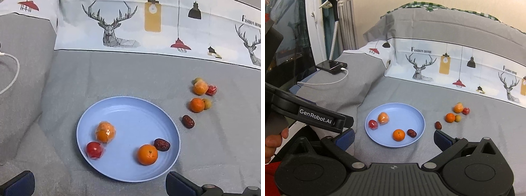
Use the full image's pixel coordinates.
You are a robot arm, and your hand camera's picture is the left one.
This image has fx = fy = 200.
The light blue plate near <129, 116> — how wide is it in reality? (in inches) 7.9 in
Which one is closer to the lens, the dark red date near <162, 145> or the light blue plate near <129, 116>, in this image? The dark red date
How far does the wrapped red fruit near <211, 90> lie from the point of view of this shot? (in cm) 49.0 cm
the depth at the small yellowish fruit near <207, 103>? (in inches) 18.0 in
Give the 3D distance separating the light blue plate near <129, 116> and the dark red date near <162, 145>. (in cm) 9.8 cm
